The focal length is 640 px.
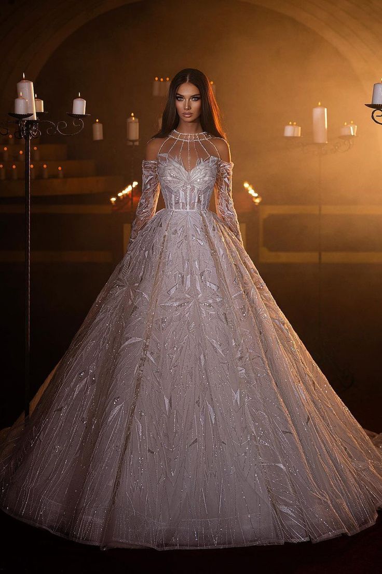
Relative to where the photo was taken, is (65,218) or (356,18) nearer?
(356,18)

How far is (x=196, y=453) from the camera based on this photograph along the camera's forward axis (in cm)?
213

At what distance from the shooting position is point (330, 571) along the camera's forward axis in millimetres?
2033

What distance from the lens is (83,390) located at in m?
2.36

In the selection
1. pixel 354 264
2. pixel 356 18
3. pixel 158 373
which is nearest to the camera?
pixel 158 373

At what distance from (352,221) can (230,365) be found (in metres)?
5.08

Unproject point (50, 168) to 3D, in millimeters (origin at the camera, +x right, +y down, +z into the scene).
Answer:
(-1579, -1323, 7172)

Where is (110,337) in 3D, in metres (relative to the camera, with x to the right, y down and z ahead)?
(-0.30, 0.19, 2.41)

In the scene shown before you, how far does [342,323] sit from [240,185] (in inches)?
77.4

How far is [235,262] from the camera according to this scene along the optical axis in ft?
8.33

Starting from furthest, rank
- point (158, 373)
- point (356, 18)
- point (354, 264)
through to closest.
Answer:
point (354, 264) → point (356, 18) → point (158, 373)

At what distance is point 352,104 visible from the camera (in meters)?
6.64

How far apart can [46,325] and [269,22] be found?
12.8 feet

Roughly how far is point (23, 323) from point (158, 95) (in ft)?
7.52

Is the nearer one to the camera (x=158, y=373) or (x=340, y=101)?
(x=158, y=373)

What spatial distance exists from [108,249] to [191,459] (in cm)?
514

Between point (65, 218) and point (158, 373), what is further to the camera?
point (65, 218)

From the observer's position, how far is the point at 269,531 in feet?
6.78

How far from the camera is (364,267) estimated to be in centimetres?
705

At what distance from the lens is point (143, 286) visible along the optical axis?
7.95 ft

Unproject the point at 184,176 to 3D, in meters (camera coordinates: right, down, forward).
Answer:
(-0.03, -0.45, 2.63)

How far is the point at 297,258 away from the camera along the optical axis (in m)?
7.09

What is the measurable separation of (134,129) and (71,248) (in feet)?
8.85
